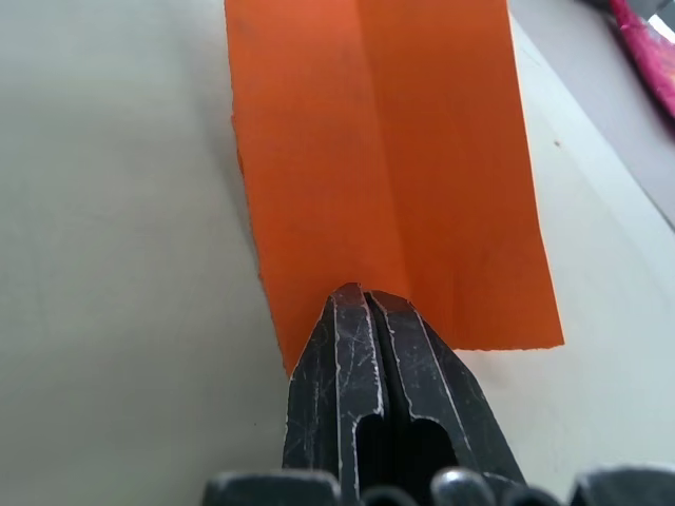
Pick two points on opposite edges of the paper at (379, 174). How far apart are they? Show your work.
Real span ≈ 7.4 cm
Edges: (248, 197), (526, 150)
Apparent span = √((526 - 248)² + (197 - 150)²) = 282 px
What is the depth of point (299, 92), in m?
0.119
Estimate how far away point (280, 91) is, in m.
0.118
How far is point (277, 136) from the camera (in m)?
0.114
